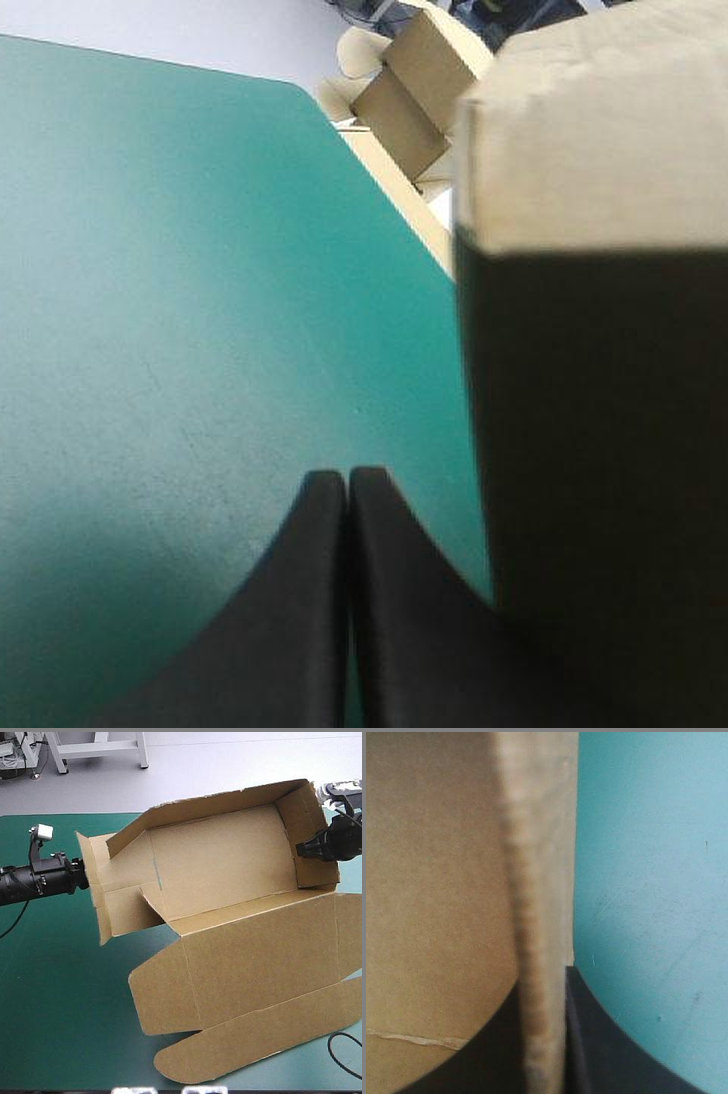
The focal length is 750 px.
depth reading for the spot at pixel column 38, row 297	17.2 inches
the spot at pixel column 217, row 683 z-depth	2.6 inches
distance from camera to the spot at pixel column 514, row 675	2.6 inches
